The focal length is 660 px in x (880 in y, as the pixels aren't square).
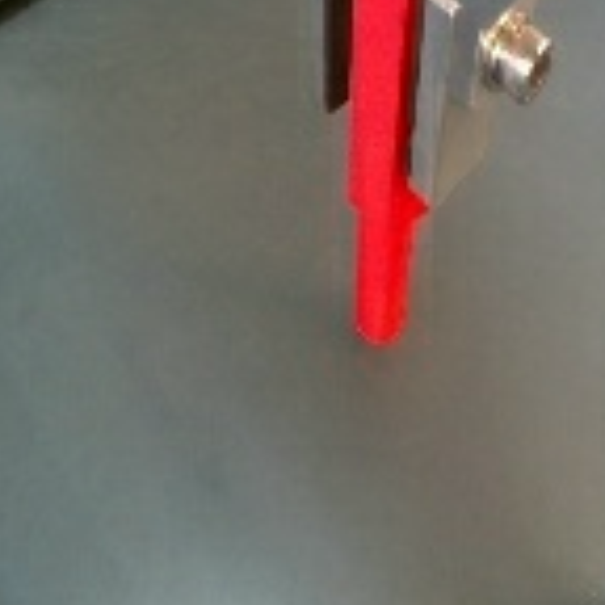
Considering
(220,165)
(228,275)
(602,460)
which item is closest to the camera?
(602,460)

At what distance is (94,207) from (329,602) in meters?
0.126

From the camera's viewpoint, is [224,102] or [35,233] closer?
[35,233]

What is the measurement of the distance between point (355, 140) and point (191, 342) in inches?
2.94

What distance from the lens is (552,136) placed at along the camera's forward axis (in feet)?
0.742

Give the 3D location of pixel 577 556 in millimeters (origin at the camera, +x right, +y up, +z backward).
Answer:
(70, -48, -164)

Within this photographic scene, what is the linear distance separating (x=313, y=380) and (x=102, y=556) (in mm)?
65

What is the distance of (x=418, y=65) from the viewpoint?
5.28 inches

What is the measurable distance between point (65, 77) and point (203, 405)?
125 millimetres

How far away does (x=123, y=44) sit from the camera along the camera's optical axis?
26.2 cm

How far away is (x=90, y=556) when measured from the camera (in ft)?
0.571

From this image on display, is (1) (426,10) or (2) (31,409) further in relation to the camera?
(2) (31,409)

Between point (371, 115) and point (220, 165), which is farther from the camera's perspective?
point (220, 165)

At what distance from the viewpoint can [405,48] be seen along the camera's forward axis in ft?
0.424

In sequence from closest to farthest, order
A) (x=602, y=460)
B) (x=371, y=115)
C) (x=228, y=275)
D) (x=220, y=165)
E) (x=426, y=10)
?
(x=426, y=10)
(x=371, y=115)
(x=602, y=460)
(x=228, y=275)
(x=220, y=165)

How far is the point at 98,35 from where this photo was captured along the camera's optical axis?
26.6cm

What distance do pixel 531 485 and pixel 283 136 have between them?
0.401 feet

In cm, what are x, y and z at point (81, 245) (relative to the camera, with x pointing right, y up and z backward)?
(-7.1, 1.4, -21.9)

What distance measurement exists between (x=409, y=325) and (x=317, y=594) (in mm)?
64

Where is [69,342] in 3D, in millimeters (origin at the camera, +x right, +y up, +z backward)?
(-69, -9, -203)

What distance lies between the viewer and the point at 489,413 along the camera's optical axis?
0.599ft

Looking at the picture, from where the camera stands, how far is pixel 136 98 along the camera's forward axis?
0.812ft

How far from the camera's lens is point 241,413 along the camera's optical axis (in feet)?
0.618
